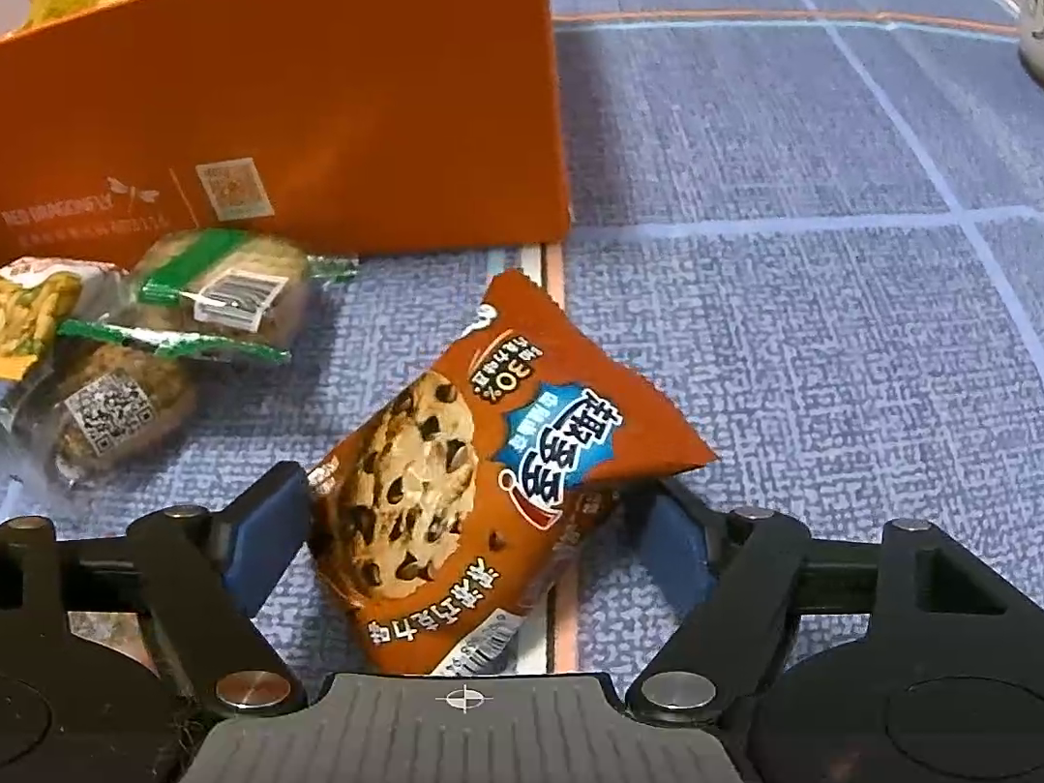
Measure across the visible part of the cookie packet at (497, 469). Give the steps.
True size ≈ 6.5 cm
Edge pixels: (349, 611), (612, 360)
Size in pixels = √((612 − 349)² + (611 − 360)²) = 364 px
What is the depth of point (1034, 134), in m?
0.240
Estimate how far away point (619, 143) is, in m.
0.262
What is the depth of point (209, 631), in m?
0.065
